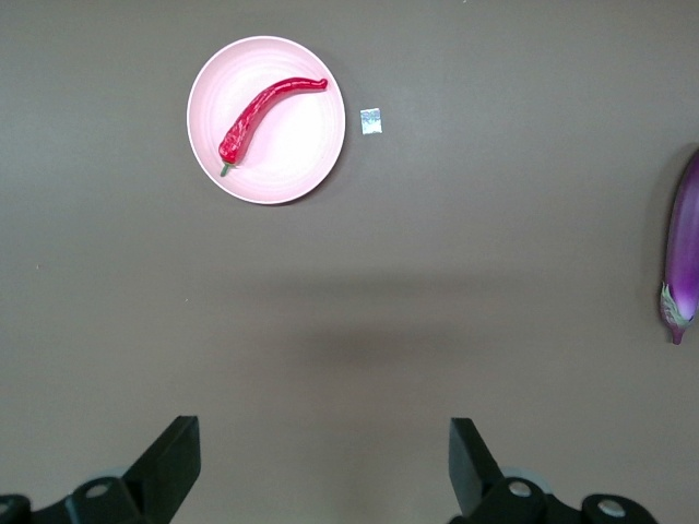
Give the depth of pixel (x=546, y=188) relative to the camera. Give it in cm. 52
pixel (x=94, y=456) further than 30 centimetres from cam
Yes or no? yes
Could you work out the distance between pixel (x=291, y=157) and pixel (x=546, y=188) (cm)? 32
